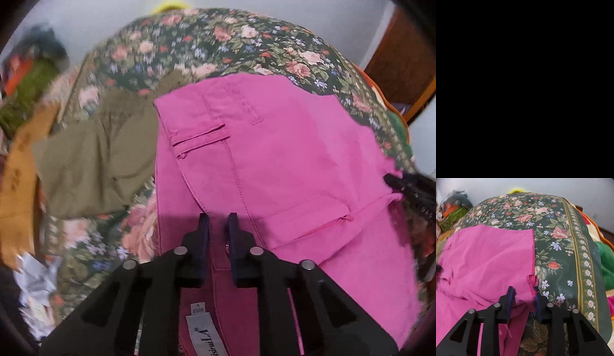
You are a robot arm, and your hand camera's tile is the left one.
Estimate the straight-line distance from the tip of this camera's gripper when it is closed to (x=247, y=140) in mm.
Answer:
70

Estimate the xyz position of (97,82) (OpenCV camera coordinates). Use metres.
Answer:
(-0.265, -0.207, 0.251)

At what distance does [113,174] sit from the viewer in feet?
0.678

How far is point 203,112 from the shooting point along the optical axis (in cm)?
13.9

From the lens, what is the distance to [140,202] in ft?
0.451

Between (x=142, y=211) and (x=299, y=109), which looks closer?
(x=142, y=211)

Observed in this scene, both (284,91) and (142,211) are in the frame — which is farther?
(284,91)

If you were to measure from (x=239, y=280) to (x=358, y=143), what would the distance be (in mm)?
225

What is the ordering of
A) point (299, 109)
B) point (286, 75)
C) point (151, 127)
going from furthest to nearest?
point (286, 75) → point (151, 127) → point (299, 109)

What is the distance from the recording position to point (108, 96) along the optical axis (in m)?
0.221

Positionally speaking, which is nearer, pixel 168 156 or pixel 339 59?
pixel 168 156

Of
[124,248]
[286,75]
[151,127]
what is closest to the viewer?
[124,248]

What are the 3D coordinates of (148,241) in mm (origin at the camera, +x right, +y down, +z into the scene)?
(-54, 50, 114)

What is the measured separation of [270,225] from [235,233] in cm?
3.8

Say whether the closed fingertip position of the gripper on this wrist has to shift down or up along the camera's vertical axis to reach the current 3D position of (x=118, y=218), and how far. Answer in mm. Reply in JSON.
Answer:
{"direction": "down", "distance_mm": 24}

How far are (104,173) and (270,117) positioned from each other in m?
0.232

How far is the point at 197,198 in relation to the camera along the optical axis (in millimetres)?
122

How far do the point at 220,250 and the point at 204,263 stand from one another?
39mm

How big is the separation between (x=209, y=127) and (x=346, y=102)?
1.006ft

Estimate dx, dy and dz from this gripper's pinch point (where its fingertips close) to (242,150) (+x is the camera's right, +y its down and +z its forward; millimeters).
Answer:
(19, -56, 3)

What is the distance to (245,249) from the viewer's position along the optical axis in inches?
3.20

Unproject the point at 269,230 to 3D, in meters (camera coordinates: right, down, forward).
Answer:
(0.038, 0.040, 0.117)

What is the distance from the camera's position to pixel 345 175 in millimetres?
138

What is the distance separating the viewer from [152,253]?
110mm

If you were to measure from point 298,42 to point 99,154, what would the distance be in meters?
0.499

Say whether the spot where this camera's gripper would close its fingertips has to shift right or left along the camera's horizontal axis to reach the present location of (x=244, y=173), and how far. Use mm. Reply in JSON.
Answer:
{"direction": "right", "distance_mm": 20}

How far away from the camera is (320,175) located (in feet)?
0.442
